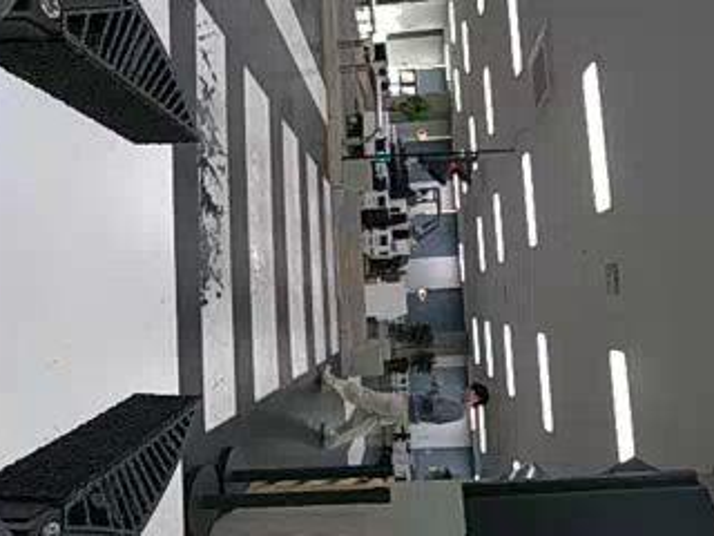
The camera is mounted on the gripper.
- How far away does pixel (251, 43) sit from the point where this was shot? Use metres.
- ~3.462 metres
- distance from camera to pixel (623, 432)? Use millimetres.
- ~3779 millimetres
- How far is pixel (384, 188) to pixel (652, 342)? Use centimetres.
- ~648.4 centimetres
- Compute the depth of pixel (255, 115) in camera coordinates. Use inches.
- ~136.9 inches
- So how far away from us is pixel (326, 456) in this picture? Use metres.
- ~5.176 metres
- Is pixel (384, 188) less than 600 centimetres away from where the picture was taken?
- no
